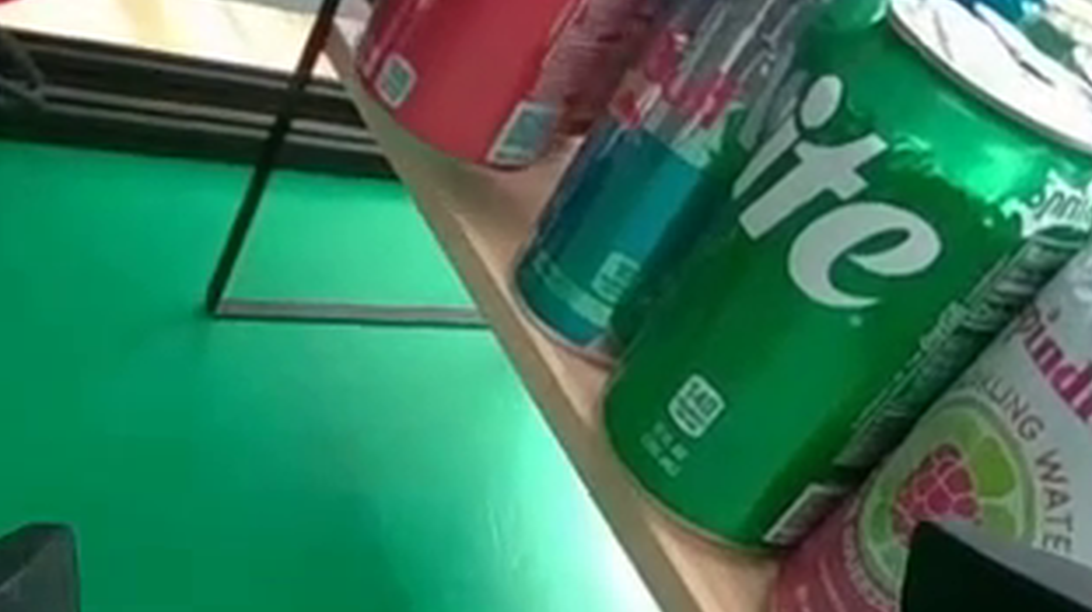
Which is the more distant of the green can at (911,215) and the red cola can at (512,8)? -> The red cola can.
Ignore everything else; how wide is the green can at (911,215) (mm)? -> 61 millimeters.
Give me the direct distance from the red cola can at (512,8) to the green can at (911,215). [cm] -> 12.3 centimeters.
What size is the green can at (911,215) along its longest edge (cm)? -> 12.1 centimeters.
